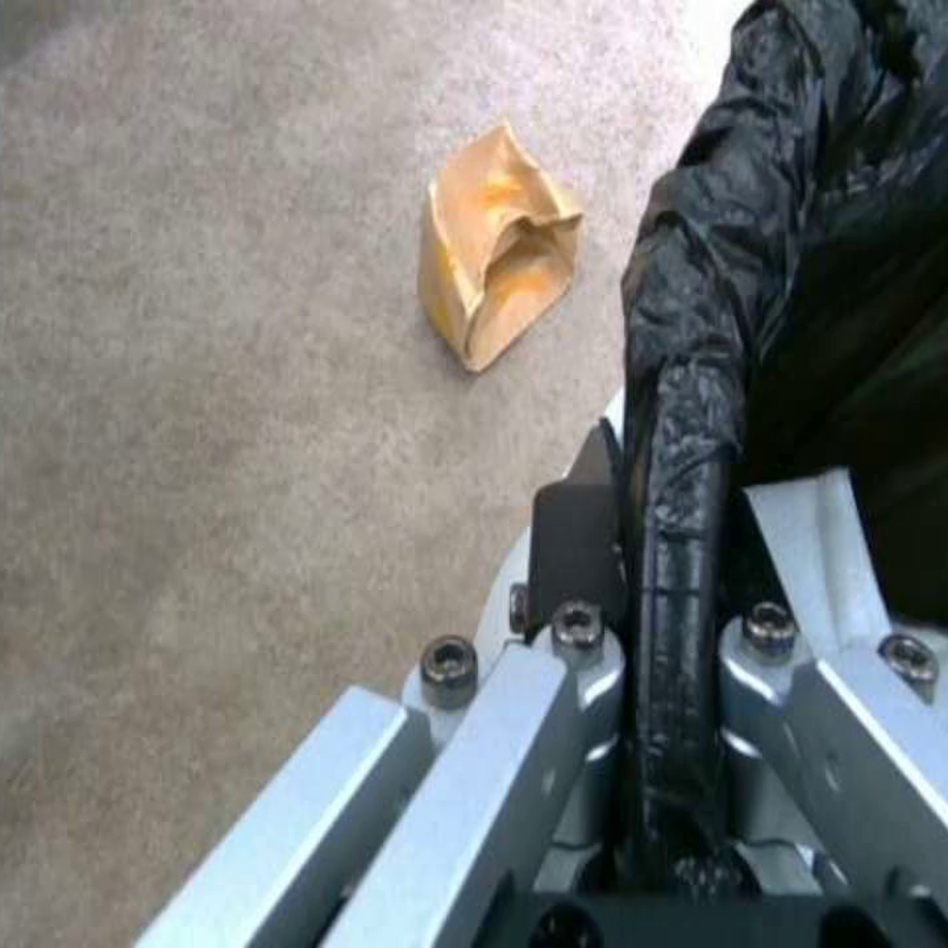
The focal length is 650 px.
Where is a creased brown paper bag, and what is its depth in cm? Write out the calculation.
Location: (500, 221)
Edge pixels: (430, 184), (546, 309)
Apparent size = √((546 − 430)² + (309 − 184)²) = 171 px
Actual size ≈ 14.3 cm
Distance = focal length × actual size ÷ apparent size = 650 × 14.3 ÷ 171 = 54.4 cm
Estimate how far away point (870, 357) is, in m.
0.19
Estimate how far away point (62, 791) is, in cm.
36.0
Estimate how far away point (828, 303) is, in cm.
16.9
